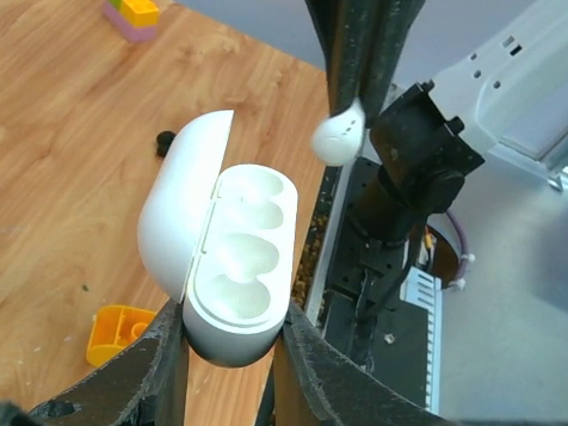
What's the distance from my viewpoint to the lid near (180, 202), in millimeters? 115 millimeters from the camera.
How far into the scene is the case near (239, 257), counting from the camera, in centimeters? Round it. Maybe 12 centimeters.
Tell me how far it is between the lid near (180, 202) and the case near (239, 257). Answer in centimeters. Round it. It comes to 2 centimeters.
